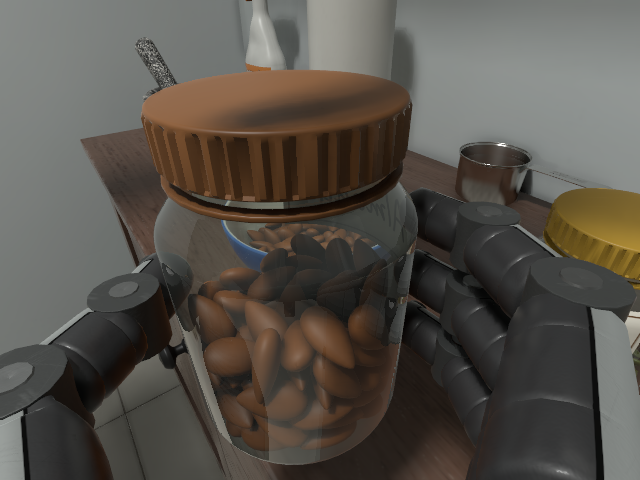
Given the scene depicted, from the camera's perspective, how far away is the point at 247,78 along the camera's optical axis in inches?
4.48

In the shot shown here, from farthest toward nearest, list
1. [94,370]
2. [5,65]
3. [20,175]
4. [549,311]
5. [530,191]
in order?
[20,175]
[5,65]
[530,191]
[94,370]
[549,311]

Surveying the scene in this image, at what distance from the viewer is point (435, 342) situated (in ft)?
0.41

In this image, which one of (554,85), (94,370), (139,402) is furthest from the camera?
(139,402)

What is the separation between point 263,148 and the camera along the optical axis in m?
0.07

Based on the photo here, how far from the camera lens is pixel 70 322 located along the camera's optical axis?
0.10m

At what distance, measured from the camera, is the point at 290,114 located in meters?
0.08

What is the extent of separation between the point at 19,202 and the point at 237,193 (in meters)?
0.96

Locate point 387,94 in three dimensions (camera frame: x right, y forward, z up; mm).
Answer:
(17, 93, 36)

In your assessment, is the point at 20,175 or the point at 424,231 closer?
the point at 424,231

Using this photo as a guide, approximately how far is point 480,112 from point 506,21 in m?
0.10

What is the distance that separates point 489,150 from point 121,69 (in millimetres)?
763

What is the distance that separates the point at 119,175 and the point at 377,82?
0.52 metres

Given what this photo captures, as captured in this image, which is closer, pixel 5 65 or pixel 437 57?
pixel 437 57

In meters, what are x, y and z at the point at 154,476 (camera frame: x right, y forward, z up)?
(-0.360, 0.814, -0.514)

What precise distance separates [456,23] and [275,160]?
503 millimetres

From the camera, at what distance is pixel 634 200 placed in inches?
7.94

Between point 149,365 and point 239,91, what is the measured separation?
113.4cm

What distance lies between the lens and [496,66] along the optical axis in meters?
0.45

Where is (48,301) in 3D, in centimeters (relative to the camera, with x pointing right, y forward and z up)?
(-67.3, 92.7, -15.2)

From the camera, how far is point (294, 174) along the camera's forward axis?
76 mm

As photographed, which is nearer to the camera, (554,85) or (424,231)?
(424,231)

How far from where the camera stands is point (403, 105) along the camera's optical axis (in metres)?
0.09
